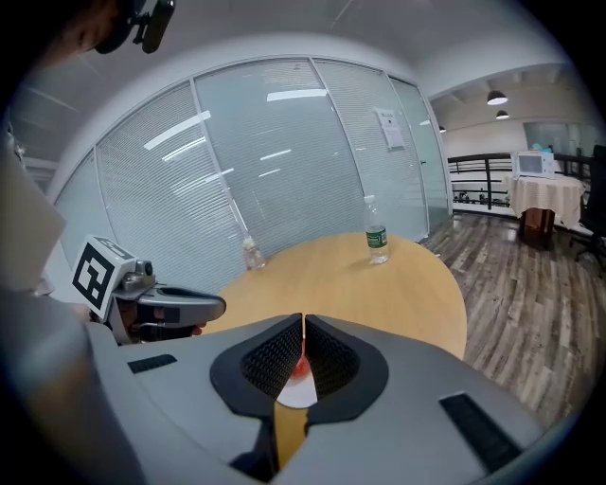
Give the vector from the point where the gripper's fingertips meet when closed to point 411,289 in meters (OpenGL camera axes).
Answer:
(0.280, -0.063, -0.198)

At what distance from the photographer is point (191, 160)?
748 millimetres

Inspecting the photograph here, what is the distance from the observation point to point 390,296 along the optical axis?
316 mm

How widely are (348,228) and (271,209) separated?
692 millimetres

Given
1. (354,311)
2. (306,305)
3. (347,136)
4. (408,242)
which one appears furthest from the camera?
(347,136)

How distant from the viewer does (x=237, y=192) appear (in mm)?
901

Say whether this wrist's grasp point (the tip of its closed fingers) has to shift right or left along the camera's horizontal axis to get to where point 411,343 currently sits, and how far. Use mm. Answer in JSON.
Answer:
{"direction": "right", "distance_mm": 63}

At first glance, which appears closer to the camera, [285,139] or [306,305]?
[306,305]

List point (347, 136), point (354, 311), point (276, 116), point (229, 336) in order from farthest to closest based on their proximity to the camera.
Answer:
point (347, 136) → point (276, 116) → point (354, 311) → point (229, 336)

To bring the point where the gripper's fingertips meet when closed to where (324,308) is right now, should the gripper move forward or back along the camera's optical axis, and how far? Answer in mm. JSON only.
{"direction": "forward", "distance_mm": 265}

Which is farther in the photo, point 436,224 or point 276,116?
point 436,224

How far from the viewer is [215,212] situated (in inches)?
34.66

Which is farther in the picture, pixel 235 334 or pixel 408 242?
pixel 408 242

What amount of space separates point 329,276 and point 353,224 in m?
0.88

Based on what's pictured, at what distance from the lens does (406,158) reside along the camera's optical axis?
1314 millimetres

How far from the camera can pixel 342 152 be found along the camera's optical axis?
1.07 metres

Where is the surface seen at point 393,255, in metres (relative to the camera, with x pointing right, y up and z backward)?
(0.322, -0.041, -0.466)

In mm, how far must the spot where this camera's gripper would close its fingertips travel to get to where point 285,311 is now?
349

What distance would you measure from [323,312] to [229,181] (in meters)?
0.97

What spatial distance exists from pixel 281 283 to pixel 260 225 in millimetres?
560

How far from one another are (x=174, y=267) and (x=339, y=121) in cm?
178.3

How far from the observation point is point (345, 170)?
1.11 metres

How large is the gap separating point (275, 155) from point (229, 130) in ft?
1.26

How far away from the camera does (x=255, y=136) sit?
0.85 m

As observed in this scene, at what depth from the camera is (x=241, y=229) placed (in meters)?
0.97

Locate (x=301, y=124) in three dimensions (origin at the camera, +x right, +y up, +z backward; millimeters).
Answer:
(-20, 927, -919)

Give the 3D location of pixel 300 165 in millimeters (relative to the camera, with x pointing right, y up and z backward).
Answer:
(-26, 592, -994)
